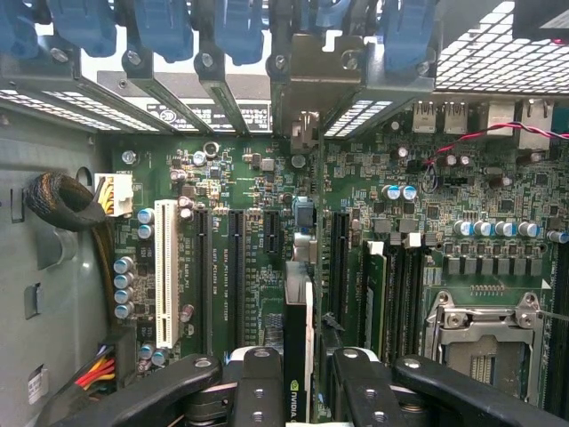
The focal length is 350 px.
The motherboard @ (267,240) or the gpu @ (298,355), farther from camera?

motherboard

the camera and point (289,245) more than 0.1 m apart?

Yep

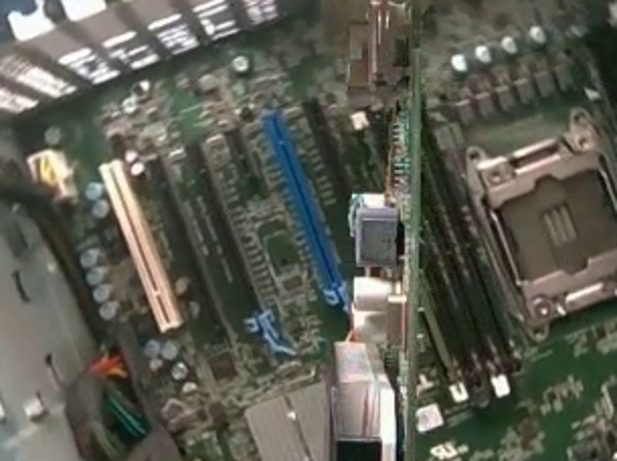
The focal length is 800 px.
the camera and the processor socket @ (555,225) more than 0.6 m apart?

Nope

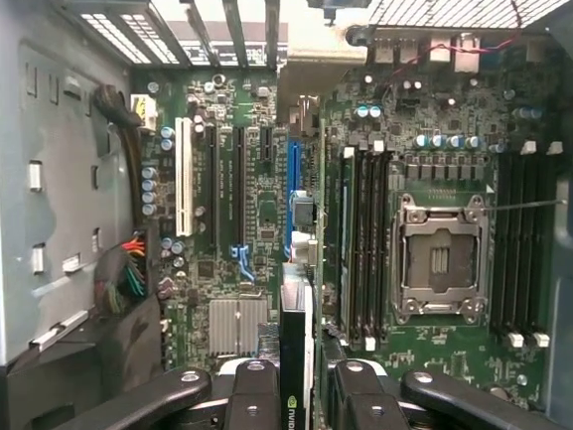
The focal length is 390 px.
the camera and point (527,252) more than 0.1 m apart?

Yep

